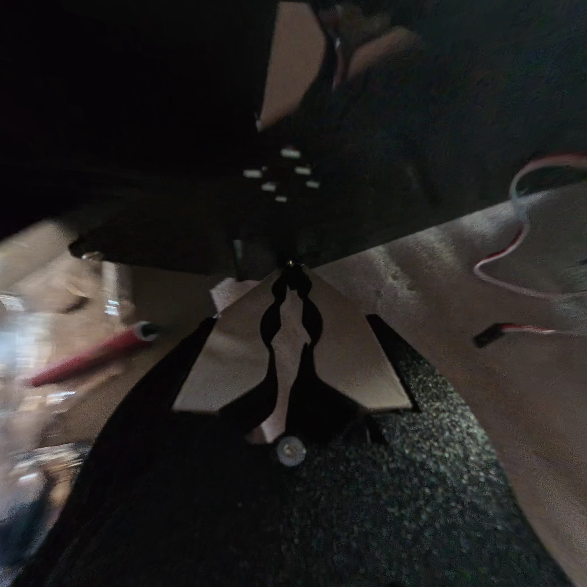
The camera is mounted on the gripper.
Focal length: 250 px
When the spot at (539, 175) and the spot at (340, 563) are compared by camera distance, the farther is the spot at (539, 175).
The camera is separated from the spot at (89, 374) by 24.2 cm.
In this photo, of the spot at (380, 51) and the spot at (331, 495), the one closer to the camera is the spot at (331, 495).
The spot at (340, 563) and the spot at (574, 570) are 14.0 cm apart.
